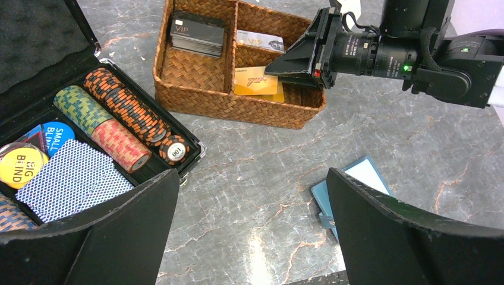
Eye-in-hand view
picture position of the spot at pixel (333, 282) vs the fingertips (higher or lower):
lower
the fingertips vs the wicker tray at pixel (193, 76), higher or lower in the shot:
lower
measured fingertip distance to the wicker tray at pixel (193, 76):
33.3 centimetres
